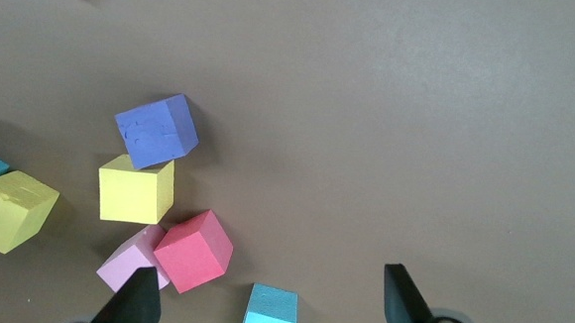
What's the fingertip-to-target distance if the target is the matte yellow foam cube at column 135, row 195?
=> approx. 30.0 centimetres
Is the purple block at column 158, row 131 higher or lower than the gripper's aim point in the wrist camera, and by what distance?
=> up 3.1 centimetres
If you want to line up with the pink block at column 194, row 252, is it a left or a right move?
=> left
Along the line the hand is pointing, how far ahead of the fingertips does the pink block at column 194, row 252 lie?
=> approx. 25.4 centimetres
From the fingertips, how far forward (along the gripper axis) is the purple block at column 158, row 131?
=> approx. 24.2 centimetres
Would you say the purple block at column 158, row 131 is left or right of the gripper?
=> left
